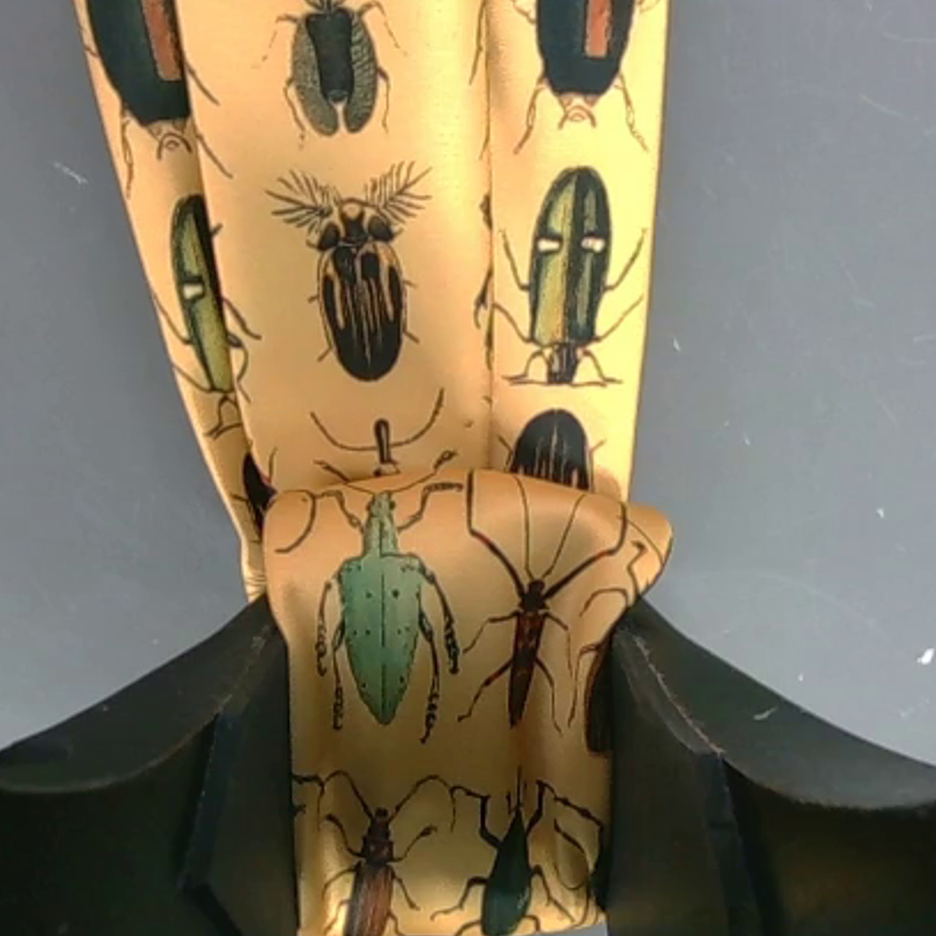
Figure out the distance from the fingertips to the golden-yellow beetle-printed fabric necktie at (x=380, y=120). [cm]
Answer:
Around 7.4 centimeters to the golden-yellow beetle-printed fabric necktie at (x=380, y=120).
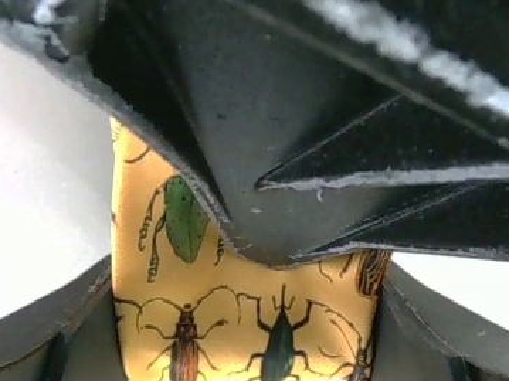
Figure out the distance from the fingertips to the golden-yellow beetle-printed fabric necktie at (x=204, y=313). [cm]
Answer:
Around 3.6 centimeters to the golden-yellow beetle-printed fabric necktie at (x=204, y=313).
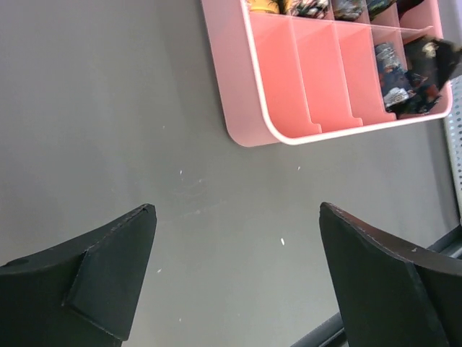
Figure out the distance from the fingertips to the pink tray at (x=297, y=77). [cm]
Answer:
Around 17.2 centimeters to the pink tray at (x=297, y=77).
